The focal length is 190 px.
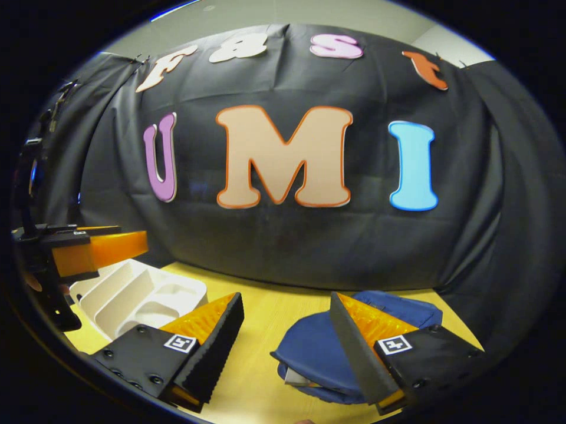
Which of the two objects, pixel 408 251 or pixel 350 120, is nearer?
pixel 350 120

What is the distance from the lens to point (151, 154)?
1.561ft

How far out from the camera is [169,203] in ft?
1.808

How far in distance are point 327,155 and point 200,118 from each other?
39.9 centimetres

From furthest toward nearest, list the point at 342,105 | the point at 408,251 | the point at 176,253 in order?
the point at 176,253
the point at 408,251
the point at 342,105

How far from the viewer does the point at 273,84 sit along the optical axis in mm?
426

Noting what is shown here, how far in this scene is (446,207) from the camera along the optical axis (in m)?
0.462

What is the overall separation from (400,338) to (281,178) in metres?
0.467

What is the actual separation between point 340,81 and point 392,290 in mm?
831

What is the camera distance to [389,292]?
22.40 inches

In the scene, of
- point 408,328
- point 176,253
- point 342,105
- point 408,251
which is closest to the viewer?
point 408,328

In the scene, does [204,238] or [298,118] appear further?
[204,238]

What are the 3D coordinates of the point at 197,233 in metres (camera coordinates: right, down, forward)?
(-0.295, 0.081, 0.600)

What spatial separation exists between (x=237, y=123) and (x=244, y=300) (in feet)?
1.903

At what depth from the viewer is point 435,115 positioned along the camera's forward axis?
40.5 cm

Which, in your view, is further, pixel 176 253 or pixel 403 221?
pixel 176 253

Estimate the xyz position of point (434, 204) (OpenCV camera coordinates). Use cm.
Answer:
(48.4, -3.4, 46.8)

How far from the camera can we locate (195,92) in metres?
0.451

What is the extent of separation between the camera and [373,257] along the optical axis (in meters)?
0.540

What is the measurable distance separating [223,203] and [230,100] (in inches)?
13.77

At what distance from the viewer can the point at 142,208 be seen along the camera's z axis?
1.750 feet

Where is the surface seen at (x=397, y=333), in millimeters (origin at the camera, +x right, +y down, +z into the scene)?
(60, 73, 67)

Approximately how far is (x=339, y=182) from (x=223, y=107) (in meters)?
0.417
